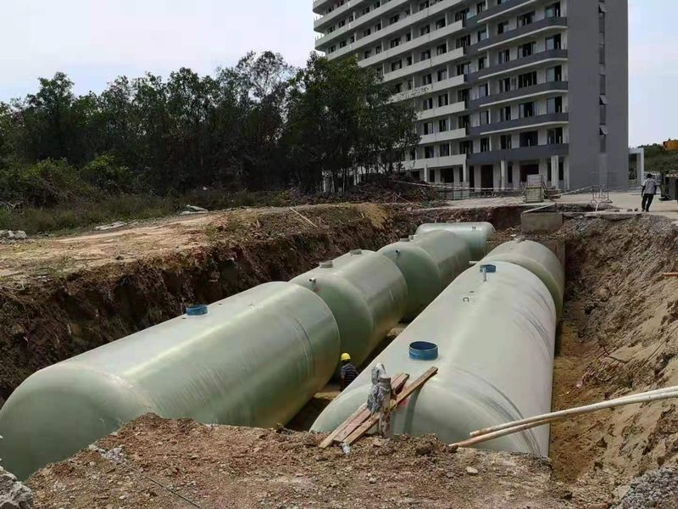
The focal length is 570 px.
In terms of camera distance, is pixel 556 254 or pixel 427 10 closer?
pixel 556 254

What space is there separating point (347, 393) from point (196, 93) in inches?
1237

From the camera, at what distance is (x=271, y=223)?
17.5 m

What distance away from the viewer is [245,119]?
35531mm

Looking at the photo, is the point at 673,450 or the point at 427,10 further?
the point at 427,10

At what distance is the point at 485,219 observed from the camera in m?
24.5

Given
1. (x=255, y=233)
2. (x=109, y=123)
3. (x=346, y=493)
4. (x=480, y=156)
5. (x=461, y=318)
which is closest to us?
(x=346, y=493)

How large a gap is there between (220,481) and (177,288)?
7.95m

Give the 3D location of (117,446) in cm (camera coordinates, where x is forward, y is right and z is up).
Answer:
(487, -188, -163)

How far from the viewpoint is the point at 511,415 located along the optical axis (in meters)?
5.41

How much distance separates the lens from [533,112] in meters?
48.7

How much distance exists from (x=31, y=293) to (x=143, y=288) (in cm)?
214

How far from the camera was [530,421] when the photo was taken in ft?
14.8

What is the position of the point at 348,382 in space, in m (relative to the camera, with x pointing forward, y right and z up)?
(9.12, 0.16, -2.03)

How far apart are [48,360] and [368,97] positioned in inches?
1315

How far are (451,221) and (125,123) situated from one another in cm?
2713

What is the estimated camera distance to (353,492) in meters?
4.03

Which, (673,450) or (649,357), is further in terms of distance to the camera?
(649,357)

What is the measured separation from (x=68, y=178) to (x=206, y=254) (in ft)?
52.7

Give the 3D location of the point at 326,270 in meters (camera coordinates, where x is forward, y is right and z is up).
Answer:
(11.30, -0.24, -0.31)

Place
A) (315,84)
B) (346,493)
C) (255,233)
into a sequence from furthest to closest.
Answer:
1. (315,84)
2. (255,233)
3. (346,493)

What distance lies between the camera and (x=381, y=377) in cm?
491

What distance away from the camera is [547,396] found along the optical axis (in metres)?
6.95
